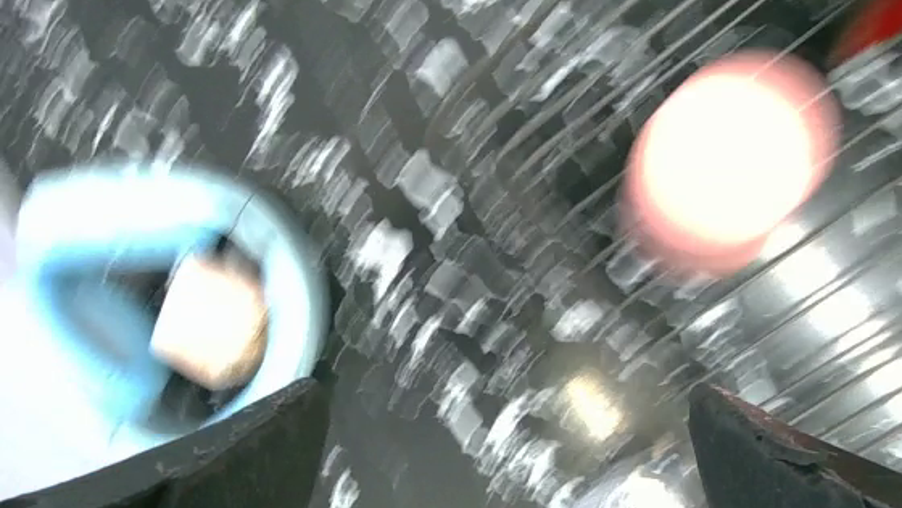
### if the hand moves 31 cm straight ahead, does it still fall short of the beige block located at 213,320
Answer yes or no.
no

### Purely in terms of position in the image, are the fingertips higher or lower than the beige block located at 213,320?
lower

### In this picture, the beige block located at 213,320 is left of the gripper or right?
left

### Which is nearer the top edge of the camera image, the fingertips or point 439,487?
the fingertips

